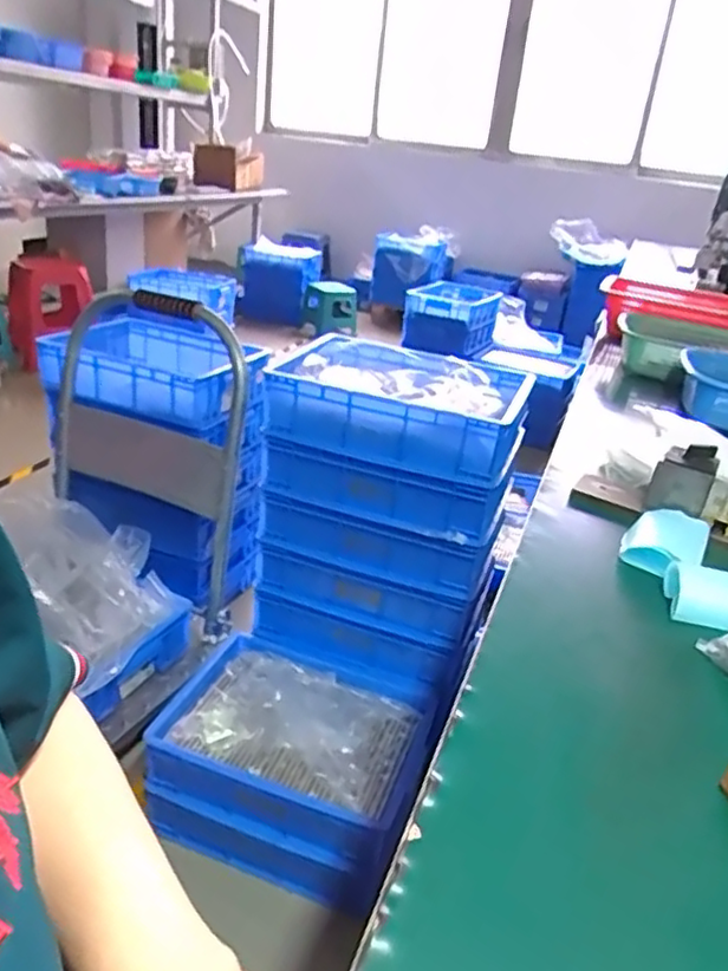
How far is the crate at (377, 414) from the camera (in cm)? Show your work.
Edges: (264, 375), (522, 427)
Physical span ~ 44.9 cm
Span in the image = sqrt((522 - 264)**2 + (427 - 375)**2) = 263 px
Focal length ~ 720 px
Depth = focal length * physical span / span in the image = 720 * 44.9 / 263 = 122.9 cm
